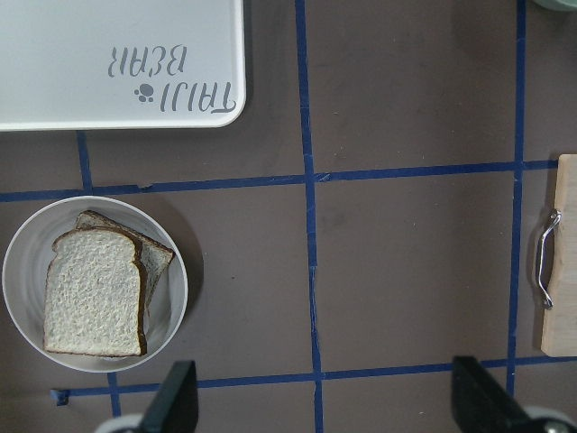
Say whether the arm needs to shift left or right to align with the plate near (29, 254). left
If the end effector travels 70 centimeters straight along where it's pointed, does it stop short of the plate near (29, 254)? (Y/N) N
